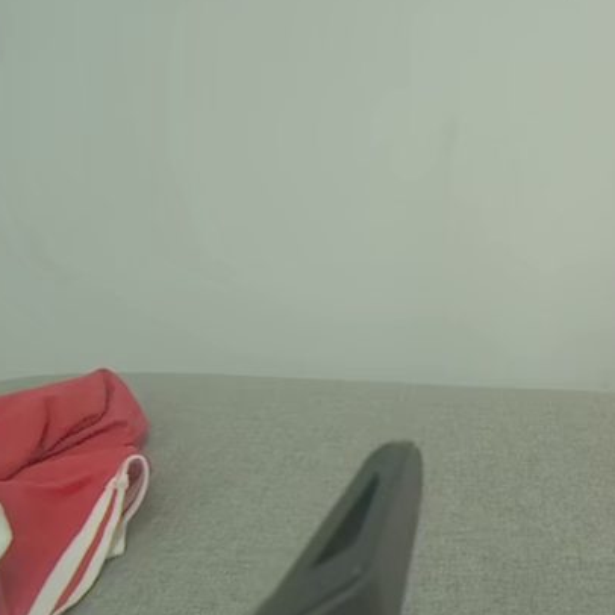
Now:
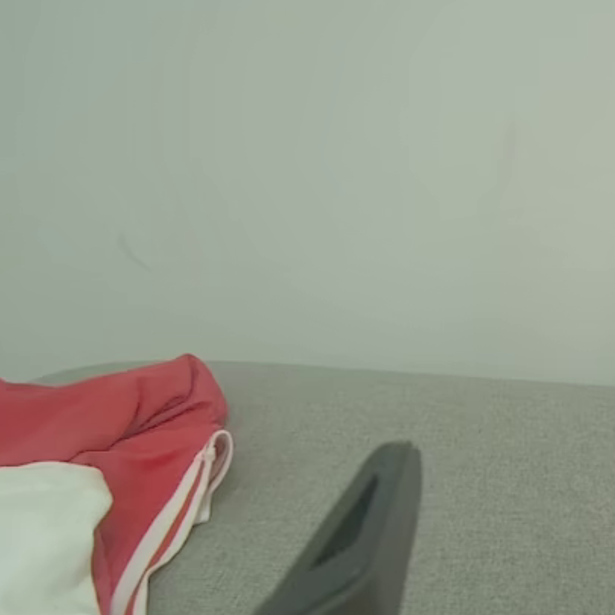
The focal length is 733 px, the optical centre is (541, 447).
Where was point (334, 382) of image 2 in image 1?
[266, 394]
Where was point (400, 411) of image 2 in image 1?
[336, 424]
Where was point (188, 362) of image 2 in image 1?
[103, 378]
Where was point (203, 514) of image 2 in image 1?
[117, 547]
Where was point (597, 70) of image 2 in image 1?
[538, 65]
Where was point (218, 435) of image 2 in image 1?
[132, 460]
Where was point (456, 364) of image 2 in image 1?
[400, 369]
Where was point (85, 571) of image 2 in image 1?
out of view
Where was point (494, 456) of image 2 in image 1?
[437, 471]
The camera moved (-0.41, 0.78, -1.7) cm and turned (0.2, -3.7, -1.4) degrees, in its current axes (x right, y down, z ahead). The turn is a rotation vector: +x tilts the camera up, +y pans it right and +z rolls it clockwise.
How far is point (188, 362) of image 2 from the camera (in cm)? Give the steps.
Same point in image 1: (103, 378)
Lens distortion: too large to triangulate
Depth by eye: about 40.3 cm
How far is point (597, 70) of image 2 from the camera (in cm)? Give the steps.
Same point in image 1: (538, 65)
Lens distortion: small
With the camera's turn undone = (538, 65) rotated by (-0.2, 3.7, 1.4) degrees = (595, 68)
Parallax in x = 595 - 597 = -2 px, too small to triangulate
Depth by eye: about 56.6 cm
